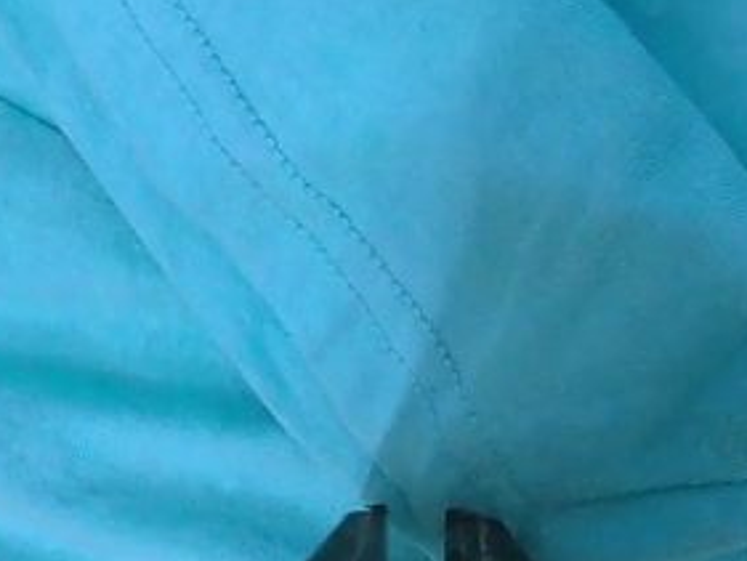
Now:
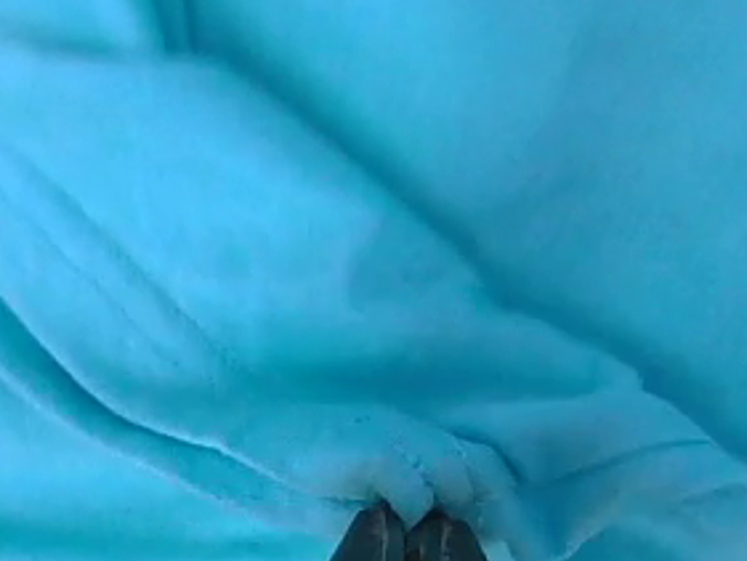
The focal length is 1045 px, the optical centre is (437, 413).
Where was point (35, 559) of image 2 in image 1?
[140, 419]
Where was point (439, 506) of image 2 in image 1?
moved
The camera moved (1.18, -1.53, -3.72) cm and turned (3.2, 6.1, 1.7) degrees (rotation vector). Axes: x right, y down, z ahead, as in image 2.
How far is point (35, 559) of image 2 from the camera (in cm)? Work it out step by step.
In image 1: (140, 419)
Lens distortion: small
With the camera's turn undone = (140, 419) rotated by (-3.2, -6.1, -1.7) degrees = (16, 490)
Disparity in y = 490 - 559 = -69 px
Pixels from centre = 490 - 413 = 77 px
Depth = (focal length * move down - pixels from centre * move ahead) / disparity = (1045 * (-1.53) - 77 * (-3.72)) / (-69) = (-1598.85 - (-286.44)) / (-69) = -1312.41 / (-69) = 19.0 cm
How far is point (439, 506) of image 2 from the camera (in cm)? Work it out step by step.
In image 1: it moved, so can't triangulate
Depth: about 14.8 cm
